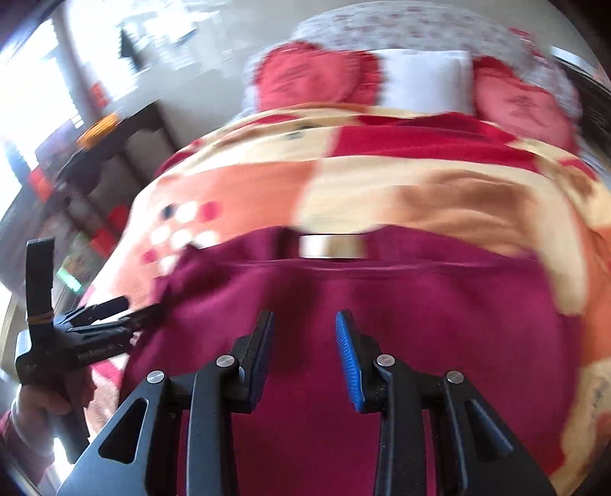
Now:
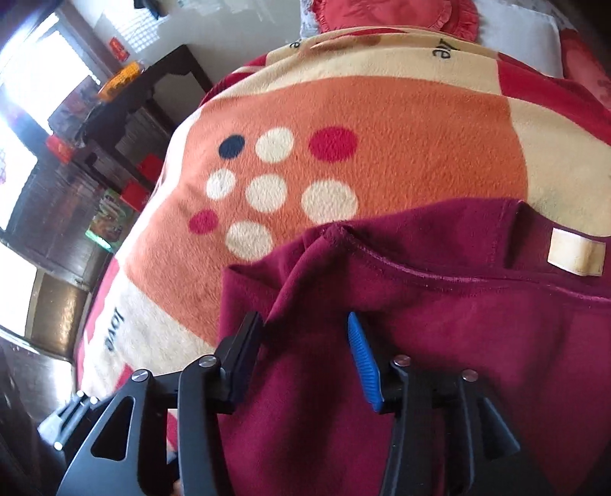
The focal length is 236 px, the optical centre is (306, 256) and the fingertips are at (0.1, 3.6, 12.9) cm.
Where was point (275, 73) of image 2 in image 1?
[197, 160]
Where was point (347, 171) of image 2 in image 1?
[216, 225]
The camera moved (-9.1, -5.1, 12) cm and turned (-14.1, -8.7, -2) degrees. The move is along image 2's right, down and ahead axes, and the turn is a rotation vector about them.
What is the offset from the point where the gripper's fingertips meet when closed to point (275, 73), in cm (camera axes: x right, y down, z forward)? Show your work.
In image 1: (197, 160)
Lens distortion: too large to triangulate
Depth ≈ 20.9 cm
Right of the camera ≈ -3.6 cm
Down from the camera ≈ -21.2 cm
From the fingertips = (right, down, depth) - fingertips = (-3.6, -21.2, 20.9) - (0.1, 3.6, 12.9) = (-3.7, -24.8, 8.0) cm
If I closed now, would that point be between the fingertips? no
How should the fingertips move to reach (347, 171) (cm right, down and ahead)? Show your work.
In image 1: (216, 225)
Lens distortion: too large to triangulate
Depth ≈ 13.7 cm
Right of the camera ≈ 2.5 cm
Down from the camera ≈ -5.2 cm
From the fingertips = (right, down, depth) - fingertips = (2.5, -5.2, 13.7) - (0.1, 3.6, 12.9) = (2.4, -8.8, 0.8) cm
If I closed now, would that point be between the fingertips? no
